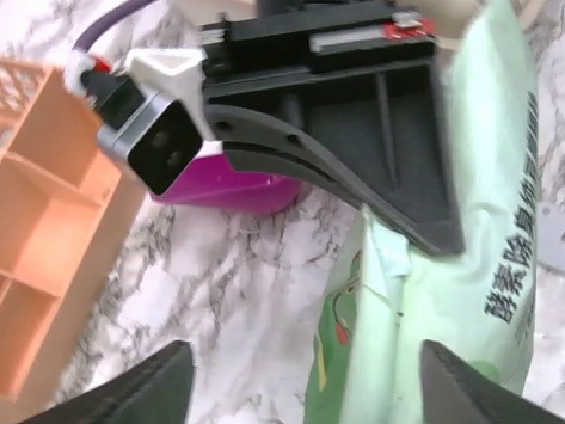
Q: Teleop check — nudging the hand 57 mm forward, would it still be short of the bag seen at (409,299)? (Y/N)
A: N
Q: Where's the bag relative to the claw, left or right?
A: Right
